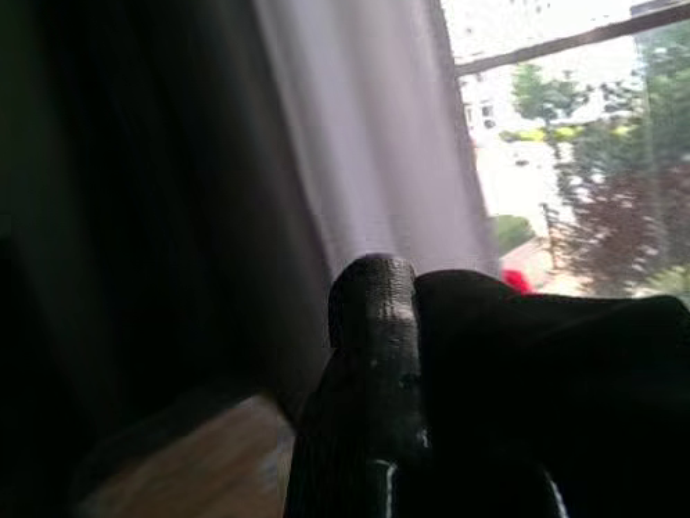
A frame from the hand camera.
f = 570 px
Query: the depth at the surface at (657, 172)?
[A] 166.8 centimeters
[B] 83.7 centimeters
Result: [B] 83.7 centimeters
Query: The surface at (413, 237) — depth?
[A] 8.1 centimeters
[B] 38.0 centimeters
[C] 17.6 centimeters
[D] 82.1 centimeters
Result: [D] 82.1 centimeters
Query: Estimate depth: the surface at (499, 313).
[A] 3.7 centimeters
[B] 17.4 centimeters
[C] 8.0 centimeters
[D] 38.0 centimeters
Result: [C] 8.0 centimeters
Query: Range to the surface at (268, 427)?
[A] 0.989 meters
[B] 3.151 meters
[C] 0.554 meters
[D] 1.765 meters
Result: [A] 0.989 meters
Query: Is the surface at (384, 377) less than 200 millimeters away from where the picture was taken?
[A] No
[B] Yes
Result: [B] Yes
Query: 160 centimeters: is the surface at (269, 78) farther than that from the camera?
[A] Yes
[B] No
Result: [B] No
